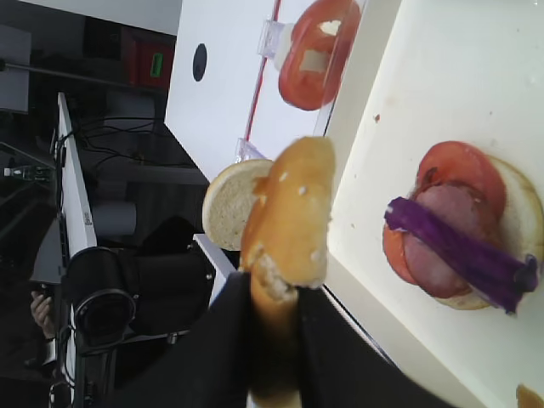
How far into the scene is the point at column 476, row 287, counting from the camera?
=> Roughly 194 mm.
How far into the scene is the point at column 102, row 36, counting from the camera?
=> Roughly 3029 mm.
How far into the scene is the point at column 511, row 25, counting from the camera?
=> Roughly 231 mm.
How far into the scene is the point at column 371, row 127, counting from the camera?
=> Roughly 321 mm.
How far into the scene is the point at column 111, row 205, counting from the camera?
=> Roughly 3430 mm.
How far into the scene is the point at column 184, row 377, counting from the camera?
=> Roughly 69 mm.
